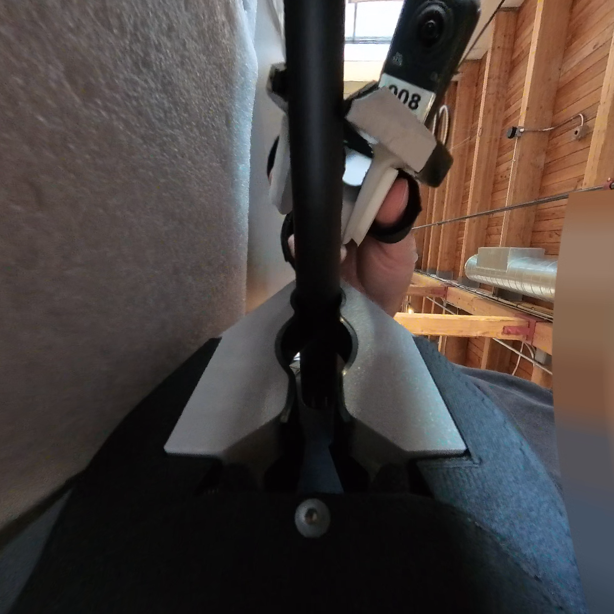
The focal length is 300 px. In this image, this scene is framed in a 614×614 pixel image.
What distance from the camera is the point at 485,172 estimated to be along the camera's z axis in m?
4.61

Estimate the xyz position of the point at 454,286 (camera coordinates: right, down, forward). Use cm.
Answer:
(234.4, -31.9, 469.5)

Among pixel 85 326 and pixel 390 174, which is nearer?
pixel 85 326

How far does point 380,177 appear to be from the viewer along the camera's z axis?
0.420 feet

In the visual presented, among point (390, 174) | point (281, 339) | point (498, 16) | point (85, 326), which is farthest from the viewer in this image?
point (498, 16)

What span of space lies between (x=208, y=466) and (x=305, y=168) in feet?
0.26

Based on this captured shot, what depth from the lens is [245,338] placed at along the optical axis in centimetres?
9.7

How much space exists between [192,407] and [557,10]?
207.66 inches

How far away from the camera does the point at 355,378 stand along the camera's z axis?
81mm

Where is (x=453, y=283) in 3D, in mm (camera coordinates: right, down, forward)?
(2408, -379, 4848)

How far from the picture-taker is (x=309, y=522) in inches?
2.08

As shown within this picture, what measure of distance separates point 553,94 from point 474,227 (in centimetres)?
186.6

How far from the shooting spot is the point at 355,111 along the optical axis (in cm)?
8.6

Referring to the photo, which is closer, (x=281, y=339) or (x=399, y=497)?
(x=399, y=497)

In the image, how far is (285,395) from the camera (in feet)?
0.25

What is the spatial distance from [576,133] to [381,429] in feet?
14.30

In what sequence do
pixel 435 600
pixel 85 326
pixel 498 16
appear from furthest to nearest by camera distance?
pixel 498 16, pixel 85 326, pixel 435 600

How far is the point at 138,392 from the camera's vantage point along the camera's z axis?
0.276 feet

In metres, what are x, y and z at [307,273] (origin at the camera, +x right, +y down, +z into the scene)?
(0.000, -0.012, 0.105)

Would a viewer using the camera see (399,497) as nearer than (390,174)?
Yes

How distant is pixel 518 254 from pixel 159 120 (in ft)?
11.64

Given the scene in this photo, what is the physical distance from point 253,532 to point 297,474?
0.13 metres

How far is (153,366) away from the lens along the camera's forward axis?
0.09 metres
